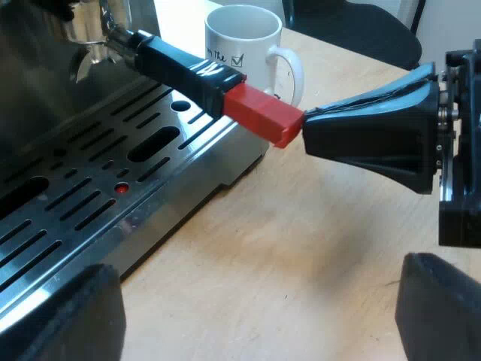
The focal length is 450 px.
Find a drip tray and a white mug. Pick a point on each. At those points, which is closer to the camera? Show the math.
Drip tray: at (95, 195), depth ≈ 35.0 cm
White mug: at (243, 33), depth ≈ 51.7 cm
Compare the depths: 35.0 < 51.7
Closer to the camera: drip tray
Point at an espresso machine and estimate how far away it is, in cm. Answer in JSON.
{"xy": [113, 157], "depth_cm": 37.5}
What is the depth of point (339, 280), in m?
0.37
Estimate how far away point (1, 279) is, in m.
0.29
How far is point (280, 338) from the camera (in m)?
0.33
